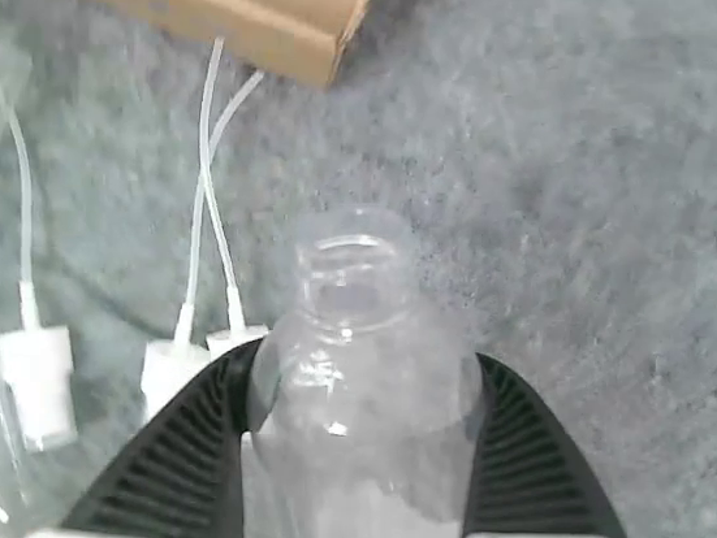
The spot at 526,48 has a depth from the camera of 248mm.
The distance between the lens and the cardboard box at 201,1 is 191mm.
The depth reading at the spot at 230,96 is 238mm.
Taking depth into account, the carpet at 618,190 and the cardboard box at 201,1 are 183mm apart.
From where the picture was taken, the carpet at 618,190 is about 254mm away.
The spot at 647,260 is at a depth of 256mm.
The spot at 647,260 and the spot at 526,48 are 106mm apart.
